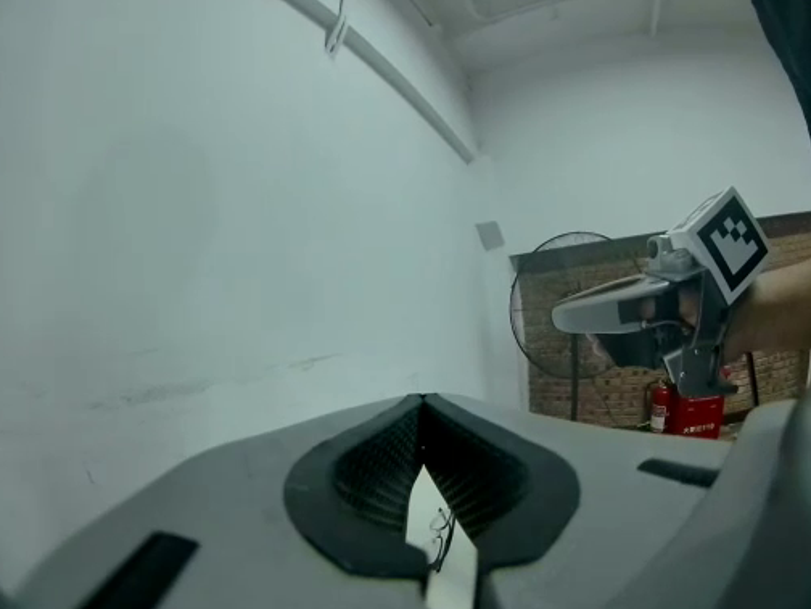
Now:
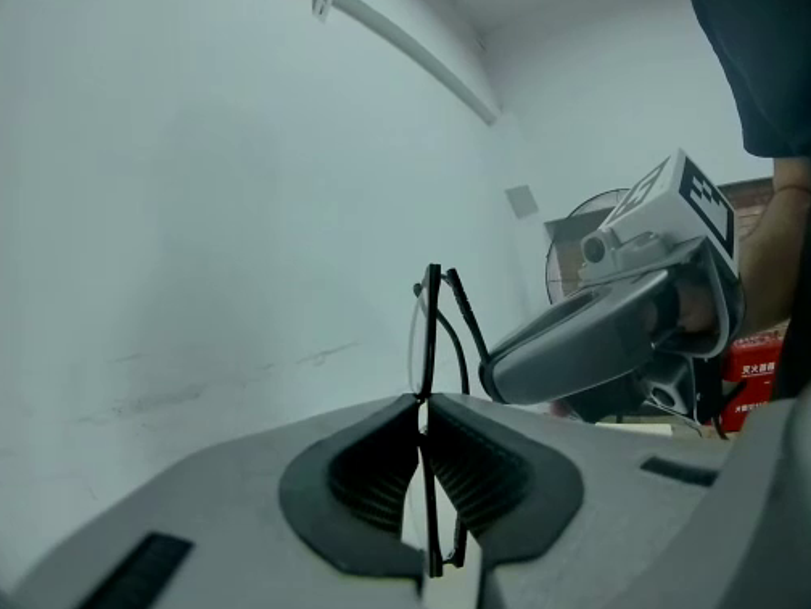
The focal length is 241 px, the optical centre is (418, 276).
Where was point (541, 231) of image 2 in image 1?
[506, 263]
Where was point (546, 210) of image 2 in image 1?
[511, 245]
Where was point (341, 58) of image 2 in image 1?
[346, 96]
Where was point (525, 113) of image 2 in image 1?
[500, 155]
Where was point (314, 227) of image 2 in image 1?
[312, 250]
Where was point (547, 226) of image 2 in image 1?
[512, 259]
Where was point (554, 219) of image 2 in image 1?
[519, 253]
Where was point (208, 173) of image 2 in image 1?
[226, 192]
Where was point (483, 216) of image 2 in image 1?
[454, 248]
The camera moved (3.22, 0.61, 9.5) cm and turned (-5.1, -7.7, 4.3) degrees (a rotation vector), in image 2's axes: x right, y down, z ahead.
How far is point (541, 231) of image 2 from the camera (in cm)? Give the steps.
Same point in image 1: (506, 263)
Lens distortion: too large to triangulate
Estimated depth ≈ 146.8 cm
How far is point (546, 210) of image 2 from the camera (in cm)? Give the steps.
Same point in image 1: (511, 245)
Lens distortion: too large to triangulate
Estimated depth ≈ 143.4 cm
